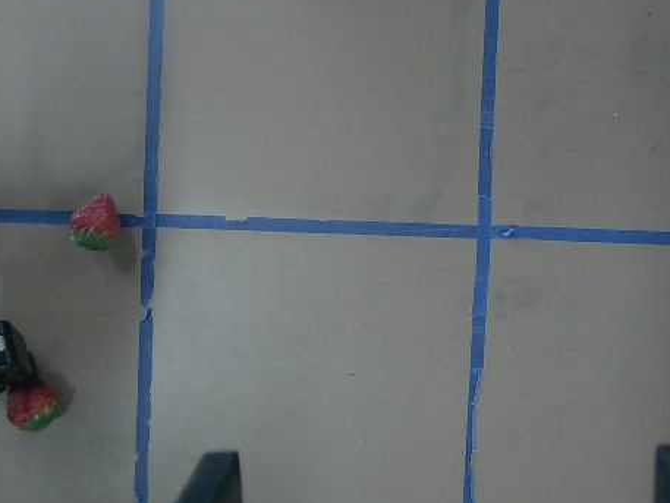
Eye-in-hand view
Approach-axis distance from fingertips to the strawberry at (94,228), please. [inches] approx. 12.3 inches
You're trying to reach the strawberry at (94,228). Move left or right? left
